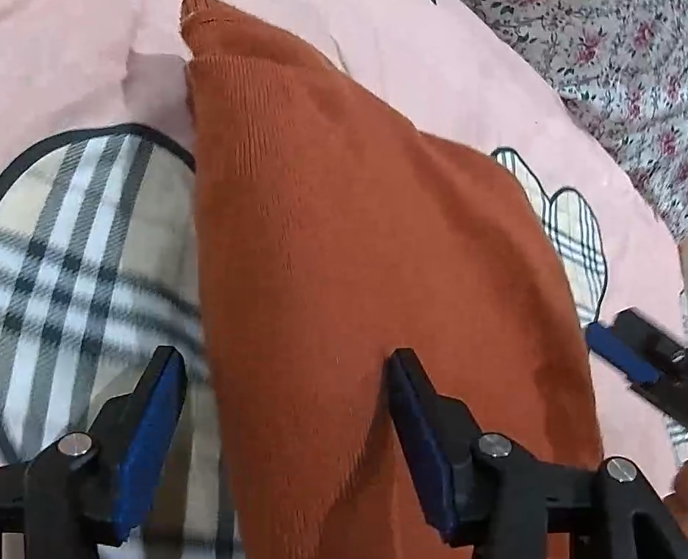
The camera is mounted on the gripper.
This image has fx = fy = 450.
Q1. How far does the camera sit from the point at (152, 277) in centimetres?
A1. The picture puts the point at (152, 277) at a depth of 14cm.

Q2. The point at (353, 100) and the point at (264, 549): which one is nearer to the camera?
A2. Between the point at (353, 100) and the point at (264, 549), the one that comes first in depth is the point at (264, 549).

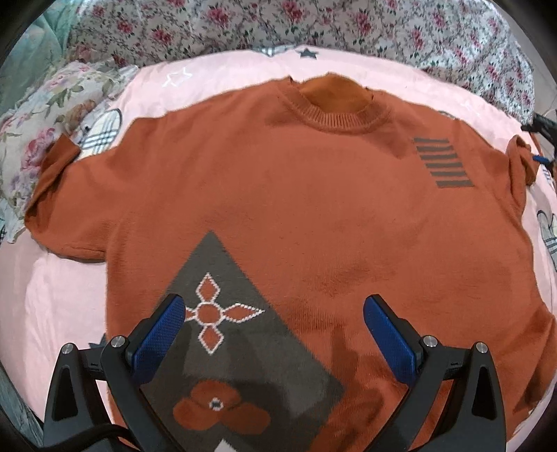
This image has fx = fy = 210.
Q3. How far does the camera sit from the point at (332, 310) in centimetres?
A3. The picture puts the point at (332, 310) at a depth of 14cm.

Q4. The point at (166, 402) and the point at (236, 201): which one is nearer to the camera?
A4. Between the point at (166, 402) and the point at (236, 201), the one that comes first in depth is the point at (166, 402).

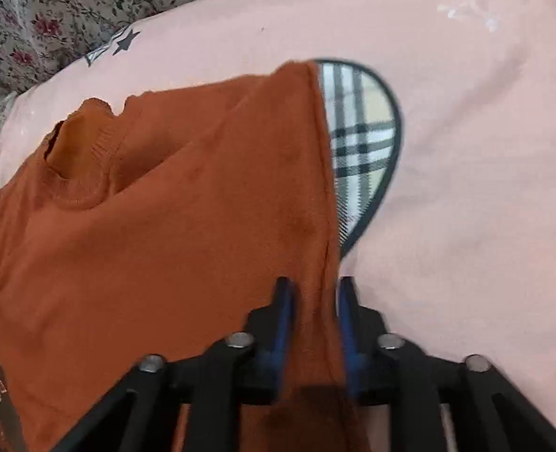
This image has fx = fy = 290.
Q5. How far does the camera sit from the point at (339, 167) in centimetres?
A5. The picture puts the point at (339, 167) at a depth of 15cm.

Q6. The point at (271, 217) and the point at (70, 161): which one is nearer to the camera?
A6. Between the point at (271, 217) and the point at (70, 161), the one that comes first in depth is the point at (271, 217).

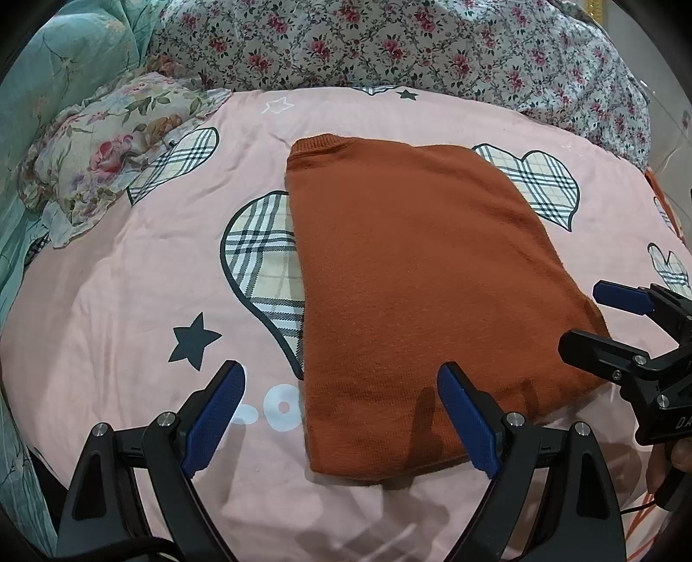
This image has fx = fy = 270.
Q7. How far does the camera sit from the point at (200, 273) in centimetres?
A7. The picture puts the point at (200, 273) at a depth of 22cm.

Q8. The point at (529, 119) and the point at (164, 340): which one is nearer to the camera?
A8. Between the point at (529, 119) and the point at (164, 340), the one that comes first in depth is the point at (164, 340).

